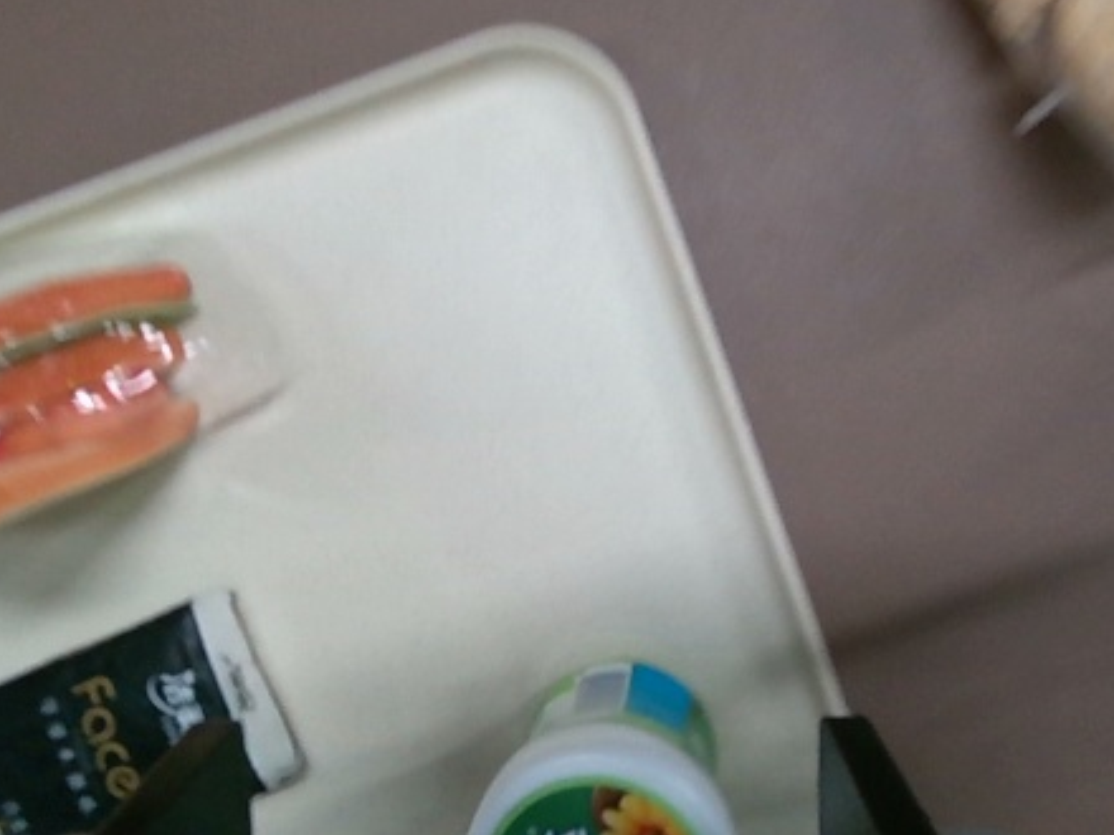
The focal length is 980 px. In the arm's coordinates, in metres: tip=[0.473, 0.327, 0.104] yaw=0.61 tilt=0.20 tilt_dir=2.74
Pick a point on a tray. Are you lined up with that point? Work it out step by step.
Tray: at (494, 487)
Spot straight below the gripper: (616, 604)
Error right in the picture ≈ -0.034 m
Error up in the picture ≈ 0.032 m
Picture right, in the arm's axes = (cos(yaw), sin(yaw)) = (cos(0.61), sin(0.61)) = (0.820, 0.573)
Picture up, in the arm's axes = (-sin(yaw), cos(yaw)) = (-0.573, 0.820)
Move = error right × picture right + error up × picture up = -0.034 × (0.820, 0.573) + 0.032 × (-0.573, 0.820) = (-0.046, 0.007) m
New position = tip + move = (0.473, 0.327) + (-0.046, 0.007) = (0.427, 0.334) m
Length of the move = √((-0.046)² + 0.007²) = 0.047 m
Lined up (within 0.02 m)? 0.047 ≥ 0.02, so no
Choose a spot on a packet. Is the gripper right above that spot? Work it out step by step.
Packet: at (67, 735)
Spot straight below the gripper: (616, 604)
Error right in the picture ≈ -0.141 m
Error up in the picture ≈ -0.029 m
Picture right, in the arm's axes = (cos(yaw), sin(yaw)) = (cos(0.61), sin(0.61)) = (0.820, 0.573)
Picture up, in the arm's axes = (-sin(yaw), cos(yaw)) = (-0.573, 0.820)
Move = error right × picture right + error up × picture up = -0.141 × (0.820, 0.573) + (-0.029) × (-0.573, 0.820) = (-0.099, -0.105) m
New position = tip + move = (0.473, 0.327) + (-0.099, -0.105) = (0.374, 0.222) m
Length of the move = √((-0.099)² + (-0.105)²) = 0.144 m
Lined up (within 0.02 m)? 0.144 ≥ 0.02, so no
